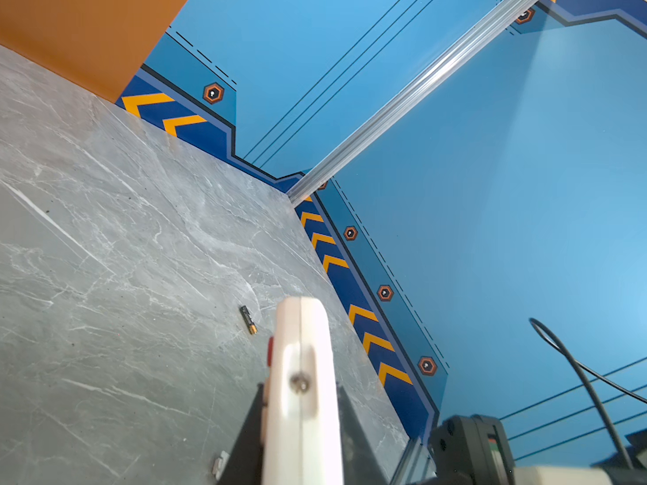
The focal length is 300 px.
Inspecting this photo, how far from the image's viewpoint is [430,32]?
75.4 centimetres

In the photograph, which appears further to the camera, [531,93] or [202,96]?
[531,93]

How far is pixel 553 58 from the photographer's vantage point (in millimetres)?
750

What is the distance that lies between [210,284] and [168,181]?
189 mm

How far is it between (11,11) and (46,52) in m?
0.05

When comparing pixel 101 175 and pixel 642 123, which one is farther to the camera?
pixel 642 123

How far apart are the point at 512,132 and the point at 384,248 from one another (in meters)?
0.42

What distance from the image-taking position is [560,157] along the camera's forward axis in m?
0.72

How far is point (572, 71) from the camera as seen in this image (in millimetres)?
731

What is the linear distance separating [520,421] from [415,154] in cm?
65.1

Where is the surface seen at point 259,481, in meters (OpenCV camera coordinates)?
(-0.014, 0.047, 0.063)

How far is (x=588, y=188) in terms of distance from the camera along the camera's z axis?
0.69 metres

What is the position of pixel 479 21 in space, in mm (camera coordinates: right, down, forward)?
(409, -547, 800)

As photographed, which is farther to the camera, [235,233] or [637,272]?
[637,272]

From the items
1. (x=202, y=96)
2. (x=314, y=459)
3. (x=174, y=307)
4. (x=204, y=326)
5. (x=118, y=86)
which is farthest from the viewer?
(x=202, y=96)

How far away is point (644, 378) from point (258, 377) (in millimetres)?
733

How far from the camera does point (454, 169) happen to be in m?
0.82

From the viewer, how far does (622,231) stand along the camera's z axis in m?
0.66

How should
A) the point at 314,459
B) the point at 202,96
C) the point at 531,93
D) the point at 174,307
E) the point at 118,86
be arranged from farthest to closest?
1. the point at 531,93
2. the point at 202,96
3. the point at 118,86
4. the point at 174,307
5. the point at 314,459

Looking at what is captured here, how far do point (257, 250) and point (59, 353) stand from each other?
0.39m

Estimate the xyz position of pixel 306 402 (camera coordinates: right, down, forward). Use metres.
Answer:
(-0.004, 0.033, 0.067)

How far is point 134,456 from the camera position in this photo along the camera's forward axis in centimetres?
25.2

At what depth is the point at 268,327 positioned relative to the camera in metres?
0.51
